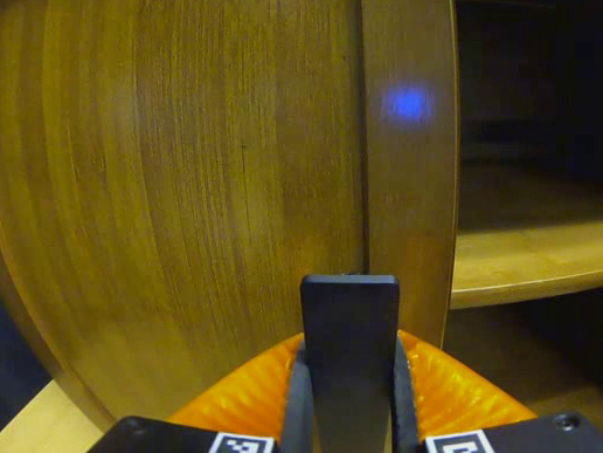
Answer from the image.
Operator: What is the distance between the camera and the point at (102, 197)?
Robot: 16.4 centimeters
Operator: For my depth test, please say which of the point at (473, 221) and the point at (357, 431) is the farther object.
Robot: the point at (473, 221)
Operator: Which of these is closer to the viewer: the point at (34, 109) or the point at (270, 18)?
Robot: the point at (270, 18)
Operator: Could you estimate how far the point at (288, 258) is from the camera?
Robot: 16.5 centimeters
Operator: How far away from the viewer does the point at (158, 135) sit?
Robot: 14.8 centimeters
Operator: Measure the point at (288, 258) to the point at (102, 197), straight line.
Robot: 9.5 centimeters
